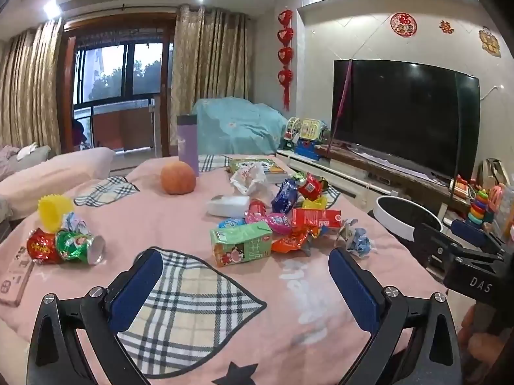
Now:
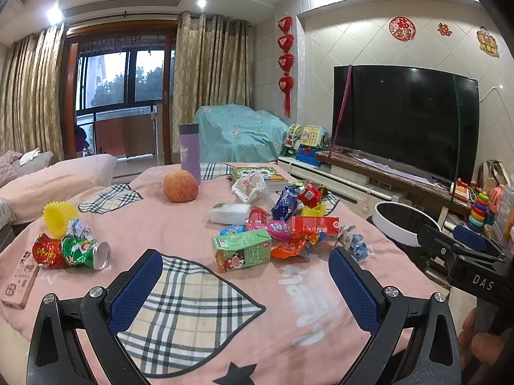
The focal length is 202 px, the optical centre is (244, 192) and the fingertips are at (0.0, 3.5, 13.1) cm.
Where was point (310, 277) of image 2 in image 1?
[312, 272]
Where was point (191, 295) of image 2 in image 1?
[188, 291]
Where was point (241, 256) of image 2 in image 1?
[240, 249]
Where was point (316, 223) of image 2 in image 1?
[318, 216]
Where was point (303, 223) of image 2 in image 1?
[305, 216]
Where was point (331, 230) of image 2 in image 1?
[333, 224]
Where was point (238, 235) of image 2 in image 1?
[237, 228]
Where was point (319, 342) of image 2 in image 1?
[321, 341]
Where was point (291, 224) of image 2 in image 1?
[291, 217]
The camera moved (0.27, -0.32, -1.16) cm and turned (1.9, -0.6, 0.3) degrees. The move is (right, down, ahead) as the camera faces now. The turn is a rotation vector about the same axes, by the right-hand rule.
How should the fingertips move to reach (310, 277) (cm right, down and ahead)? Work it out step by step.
Match in image 1: (312, 272)
Lens distortion: too large to triangulate
Estimated depth ~ 26.7 cm
Right of the camera ~ 9.8 cm
Down from the camera ~ 12.6 cm
From the fingertips = (right, down, depth) - fingertips = (9.8, 12.6, 26.7) - (0.0, 3.5, 13.1) = (9.8, 9.1, 13.6) cm
Between the fingers? no
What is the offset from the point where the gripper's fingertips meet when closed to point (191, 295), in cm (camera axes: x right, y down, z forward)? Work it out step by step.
Match in image 1: (188, 291)
Lens distortion: too large to triangulate
Estimated depth ~ 23.2 cm
Right of the camera ~ -6.8 cm
Down from the camera ~ 13.5 cm
From the fingertips = (right, down, depth) - fingertips = (-6.8, 13.5, 23.2) - (0.0, 3.5, 13.1) = (-6.8, 10.0, 10.1) cm
Between the fingers? no
